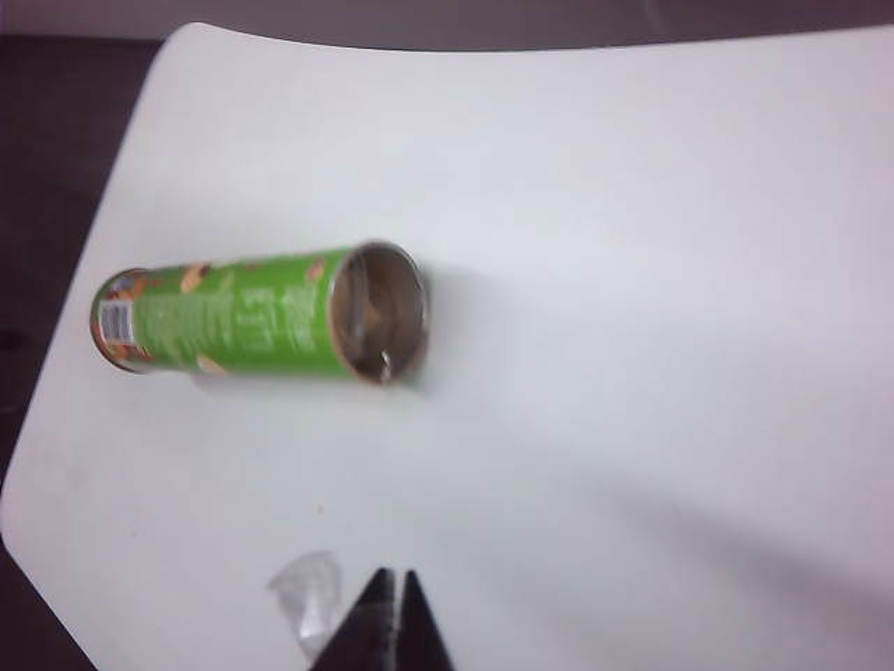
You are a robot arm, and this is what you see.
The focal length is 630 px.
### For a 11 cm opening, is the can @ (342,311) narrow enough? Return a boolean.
true

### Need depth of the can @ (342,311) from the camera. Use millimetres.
That's 286 mm.

